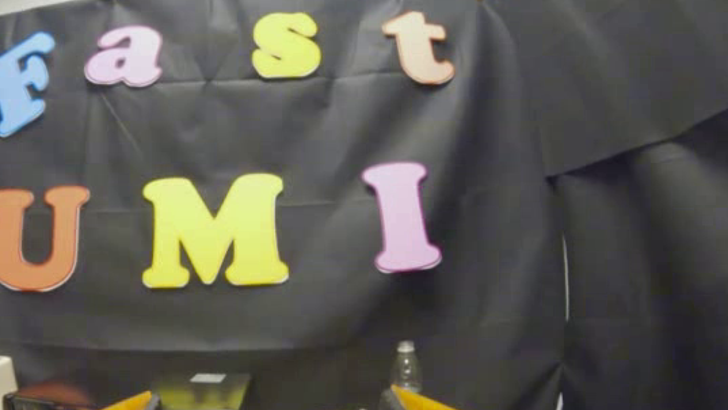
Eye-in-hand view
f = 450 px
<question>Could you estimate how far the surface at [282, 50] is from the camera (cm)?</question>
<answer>115.5 cm from the camera.</answer>
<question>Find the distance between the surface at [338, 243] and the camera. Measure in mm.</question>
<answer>1045 mm.</answer>
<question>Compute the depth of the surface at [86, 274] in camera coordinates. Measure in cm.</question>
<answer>Estimated at 89.5 cm.</answer>
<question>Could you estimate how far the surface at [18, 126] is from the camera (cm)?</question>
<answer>It's 92.9 cm away.</answer>
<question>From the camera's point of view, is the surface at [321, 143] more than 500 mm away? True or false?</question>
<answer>true</answer>
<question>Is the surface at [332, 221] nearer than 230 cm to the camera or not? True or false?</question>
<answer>true</answer>
